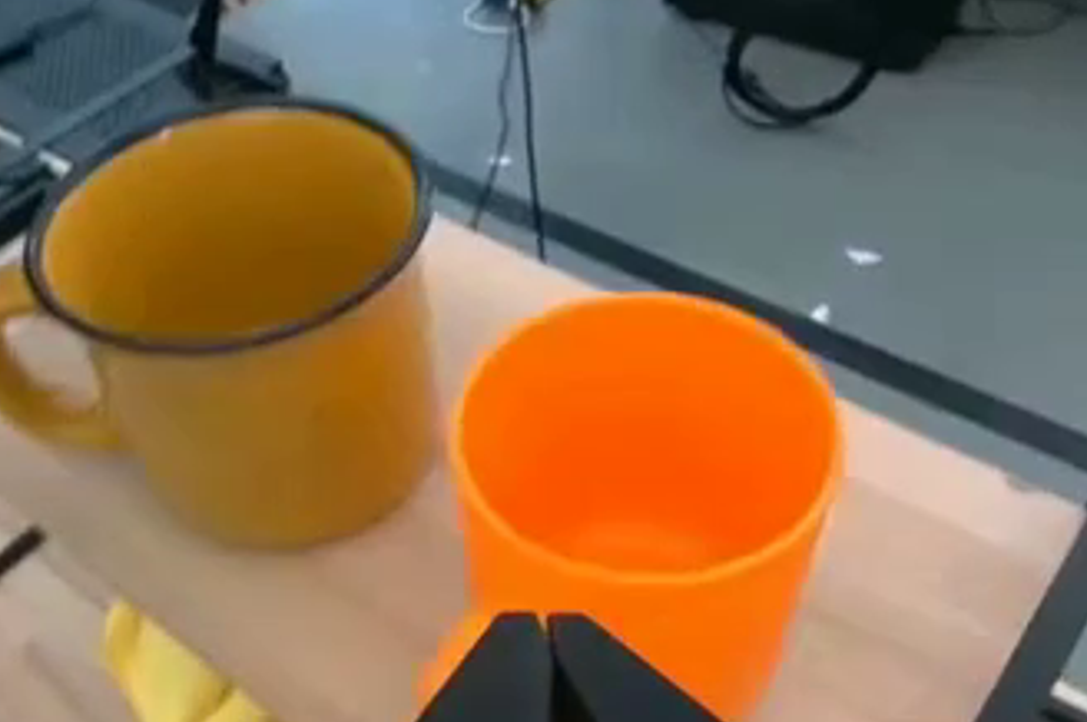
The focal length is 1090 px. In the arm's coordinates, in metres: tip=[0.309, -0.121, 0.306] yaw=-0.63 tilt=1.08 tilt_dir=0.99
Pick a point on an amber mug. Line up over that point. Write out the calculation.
Amber mug: pixel (223, 246)
Going straight down, the gripper lands: below the image
Gap right in the image ≈ -0.095 m
Gap up in the image ≈ 0.217 m
Image right, in the arm's axes = (cos(yaw), sin(yaw)) = (cos(-0.63), sin(-0.63)) = (0.808, -0.589)
Image up, in the arm's axes = (-sin(yaw), cos(yaw)) = (0.589, 0.808)
Move = gap right * image right + gap up * image up = -0.095 * (0.808, -0.589) + 0.217 * (0.589, 0.808) = (0.051, 0.231) m
Goal = tip + move = (0.309, -0.121) + (0.051, 0.231) = (0.360, 0.110) m
Length of the move = sqrt(0.051^2 + 0.231^2) = 0.237 m
Lined up already (within 0.02 m)? 0.237 >= 0.02, so no
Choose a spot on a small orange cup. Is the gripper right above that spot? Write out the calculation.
Small orange cup: pixel (644, 432)
Going straight down, the gripper lands: below the image
Gap right in the image ≈ 0.026 m
Gap up in the image ≈ 0.140 m
Image right, in the arm's axes = (cos(yaw), sin(yaw)) = (cos(-0.63), sin(-0.63)) = (0.808, -0.589)
Image up, in the arm's axes = (-sin(yaw), cos(yaw)) = (0.589, 0.808)
Move = gap right * image right + gap up * image up = 0.026 * (0.808, -0.589) + 0.140 * (0.589, 0.808) = (0.103, 0.098) m
Goal = tip + move = (0.309, -0.121) + (0.103, 0.098) = (0.412, -0.023) m
Length of the move = sqrt(0.103^2 + 0.098^2) = 0.142 m
Lined up (within 0.02 m)? 0.142 >= 0.02, so no
